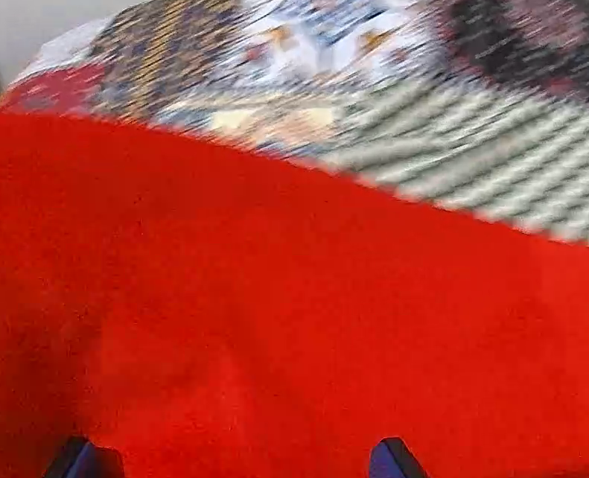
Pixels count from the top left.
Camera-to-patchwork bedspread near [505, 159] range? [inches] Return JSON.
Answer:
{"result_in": 12.9}
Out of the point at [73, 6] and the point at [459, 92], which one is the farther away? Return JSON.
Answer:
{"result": "point at [73, 6]"}
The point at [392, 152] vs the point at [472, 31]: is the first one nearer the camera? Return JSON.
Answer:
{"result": true}
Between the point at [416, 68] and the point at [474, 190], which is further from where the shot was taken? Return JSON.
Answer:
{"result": "point at [416, 68]"}
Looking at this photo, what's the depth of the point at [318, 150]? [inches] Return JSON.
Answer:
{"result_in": 13.9}
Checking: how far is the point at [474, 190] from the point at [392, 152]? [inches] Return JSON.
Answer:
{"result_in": 2.6}
